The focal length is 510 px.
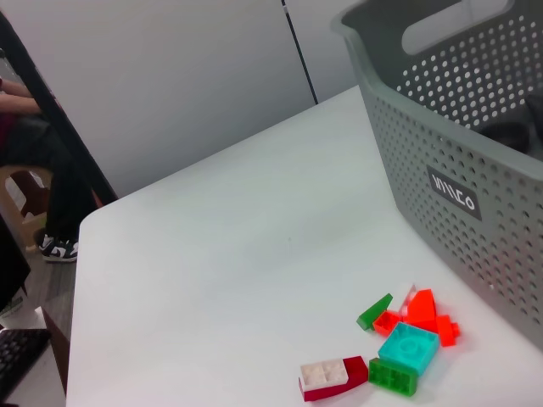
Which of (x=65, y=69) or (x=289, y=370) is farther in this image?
(x=65, y=69)

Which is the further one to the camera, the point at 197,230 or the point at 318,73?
the point at 318,73

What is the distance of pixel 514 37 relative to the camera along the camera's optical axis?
0.48m

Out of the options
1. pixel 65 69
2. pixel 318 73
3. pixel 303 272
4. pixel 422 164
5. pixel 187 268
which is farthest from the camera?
pixel 318 73

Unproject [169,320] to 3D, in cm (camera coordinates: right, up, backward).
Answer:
(-10.4, -11.0, -50.0)

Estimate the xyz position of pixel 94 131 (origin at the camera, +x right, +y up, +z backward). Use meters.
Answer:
(-0.292, 0.121, -0.831)

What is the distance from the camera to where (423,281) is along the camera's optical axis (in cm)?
42.1

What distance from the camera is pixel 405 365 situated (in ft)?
1.16

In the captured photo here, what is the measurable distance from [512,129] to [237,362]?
0.34m

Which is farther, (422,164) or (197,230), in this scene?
(197,230)

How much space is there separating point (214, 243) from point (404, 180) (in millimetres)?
247

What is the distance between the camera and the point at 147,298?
54.1cm

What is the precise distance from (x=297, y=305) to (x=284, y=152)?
295 millimetres

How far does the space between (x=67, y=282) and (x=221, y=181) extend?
171.8 cm

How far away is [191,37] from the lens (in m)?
0.81

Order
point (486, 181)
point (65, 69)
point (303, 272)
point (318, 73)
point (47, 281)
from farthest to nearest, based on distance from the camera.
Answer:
point (47, 281) > point (318, 73) > point (65, 69) > point (303, 272) > point (486, 181)

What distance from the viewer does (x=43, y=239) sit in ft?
8.25

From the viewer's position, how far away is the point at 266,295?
1.567ft

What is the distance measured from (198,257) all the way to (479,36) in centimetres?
35.7

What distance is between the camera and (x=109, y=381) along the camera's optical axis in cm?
46.2

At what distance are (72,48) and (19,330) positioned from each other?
1.645 feet

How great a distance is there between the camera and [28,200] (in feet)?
8.65

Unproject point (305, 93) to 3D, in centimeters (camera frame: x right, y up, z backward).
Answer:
(5.1, 19.9, -90.5)
